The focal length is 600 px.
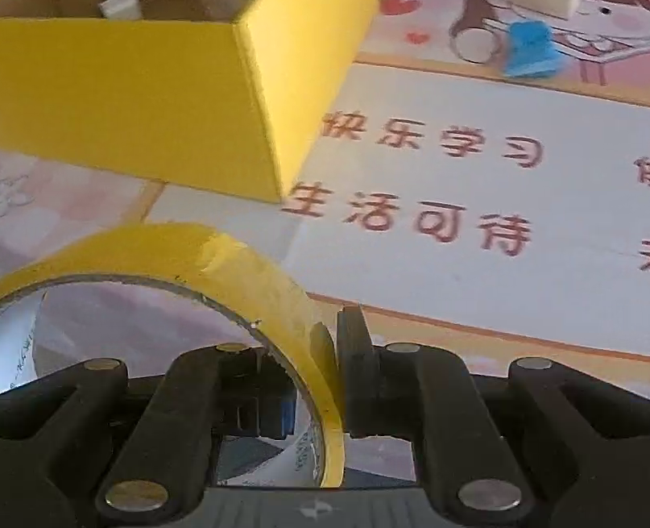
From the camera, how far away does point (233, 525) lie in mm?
57

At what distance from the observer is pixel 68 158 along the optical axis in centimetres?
36.9

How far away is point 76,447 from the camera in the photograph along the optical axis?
0.238ft

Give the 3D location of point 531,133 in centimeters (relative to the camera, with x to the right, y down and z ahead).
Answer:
(12.7, -7.7, 34.6)

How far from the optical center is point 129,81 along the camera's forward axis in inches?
11.28

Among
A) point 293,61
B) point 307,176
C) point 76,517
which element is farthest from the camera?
point 307,176

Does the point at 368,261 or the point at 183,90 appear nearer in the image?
the point at 183,90

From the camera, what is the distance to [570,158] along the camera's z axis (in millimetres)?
331

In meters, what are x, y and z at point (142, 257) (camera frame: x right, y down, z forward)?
(-0.034, -0.001, 0.107)

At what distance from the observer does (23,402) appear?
0.258 ft

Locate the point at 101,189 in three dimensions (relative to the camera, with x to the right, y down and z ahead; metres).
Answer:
(-0.140, -0.044, 0.355)

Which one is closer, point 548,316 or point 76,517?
point 76,517

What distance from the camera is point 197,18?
0.460 metres

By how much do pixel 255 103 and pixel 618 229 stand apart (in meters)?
0.203

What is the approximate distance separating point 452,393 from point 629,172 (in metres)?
0.295

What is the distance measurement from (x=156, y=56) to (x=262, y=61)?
0.052m

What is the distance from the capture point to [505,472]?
0.064 meters

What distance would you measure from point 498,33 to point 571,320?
0.243 meters

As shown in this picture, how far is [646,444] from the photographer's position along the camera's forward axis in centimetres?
6.6

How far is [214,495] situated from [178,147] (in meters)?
0.282

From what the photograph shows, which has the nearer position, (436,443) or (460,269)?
(436,443)

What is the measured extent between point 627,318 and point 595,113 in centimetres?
15.2

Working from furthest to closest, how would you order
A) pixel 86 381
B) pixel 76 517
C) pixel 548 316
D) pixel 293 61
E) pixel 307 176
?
1. pixel 307 176
2. pixel 293 61
3. pixel 548 316
4. pixel 86 381
5. pixel 76 517
